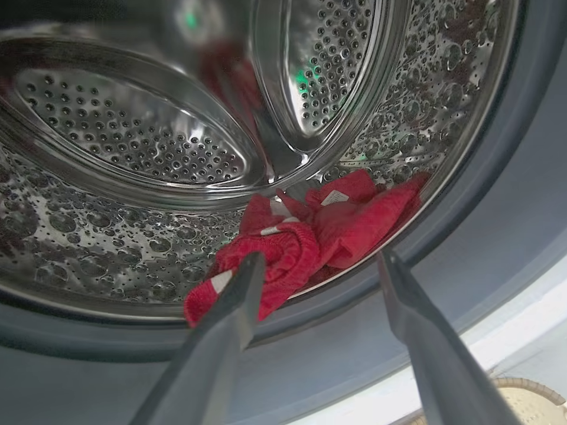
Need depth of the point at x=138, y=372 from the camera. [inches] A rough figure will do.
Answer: Roughly 7 inches.
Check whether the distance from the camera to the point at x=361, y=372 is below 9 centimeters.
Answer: No.
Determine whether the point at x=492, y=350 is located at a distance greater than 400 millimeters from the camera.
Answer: No.
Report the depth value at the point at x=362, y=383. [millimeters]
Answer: Roughly 173 millimeters.
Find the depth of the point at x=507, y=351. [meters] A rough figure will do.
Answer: Roughly 0.20 meters.
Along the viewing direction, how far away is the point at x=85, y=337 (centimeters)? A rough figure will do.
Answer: Roughly 19 centimeters.
